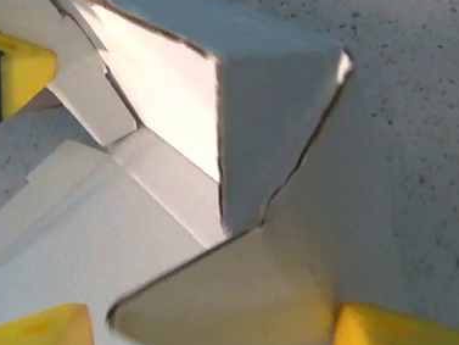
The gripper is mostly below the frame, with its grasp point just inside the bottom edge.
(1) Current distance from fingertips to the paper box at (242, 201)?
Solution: 0.03 meters away.
